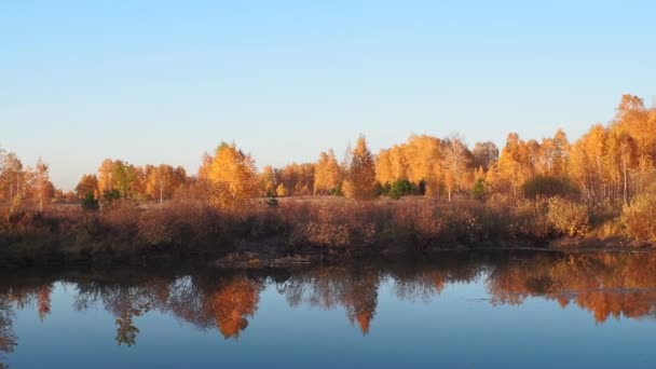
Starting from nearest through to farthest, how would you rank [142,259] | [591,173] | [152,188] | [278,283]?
[278,283]
[142,259]
[591,173]
[152,188]

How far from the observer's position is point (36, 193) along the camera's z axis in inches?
1967

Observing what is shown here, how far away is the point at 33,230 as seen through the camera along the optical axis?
88.0ft

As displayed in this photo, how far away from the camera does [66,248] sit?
26.8 meters

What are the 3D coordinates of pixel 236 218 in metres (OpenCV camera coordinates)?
(-4.24, 1.58, 29.89)

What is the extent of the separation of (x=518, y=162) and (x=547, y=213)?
29.4m

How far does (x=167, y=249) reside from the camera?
1112 inches

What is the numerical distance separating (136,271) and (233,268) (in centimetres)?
377

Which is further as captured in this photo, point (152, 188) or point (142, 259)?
point (152, 188)

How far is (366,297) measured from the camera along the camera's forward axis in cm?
1917

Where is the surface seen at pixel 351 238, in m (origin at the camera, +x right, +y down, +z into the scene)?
(1.06, 2.48, 29.23)

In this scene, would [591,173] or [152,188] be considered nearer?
[591,173]

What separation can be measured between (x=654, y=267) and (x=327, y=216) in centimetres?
1341

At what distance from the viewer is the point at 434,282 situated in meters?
22.1

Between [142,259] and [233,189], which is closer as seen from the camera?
[142,259]

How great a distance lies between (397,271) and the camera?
2461 cm

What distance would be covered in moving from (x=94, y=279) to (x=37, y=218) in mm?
6562

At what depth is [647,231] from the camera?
30125 mm

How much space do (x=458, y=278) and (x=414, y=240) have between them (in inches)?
332

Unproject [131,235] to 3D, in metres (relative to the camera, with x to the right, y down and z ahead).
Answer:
(-8.56, 2.23, 27.91)

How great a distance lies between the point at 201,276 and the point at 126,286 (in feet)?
9.24

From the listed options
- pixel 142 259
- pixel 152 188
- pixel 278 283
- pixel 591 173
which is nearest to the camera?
pixel 278 283

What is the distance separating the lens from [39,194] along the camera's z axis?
50719mm
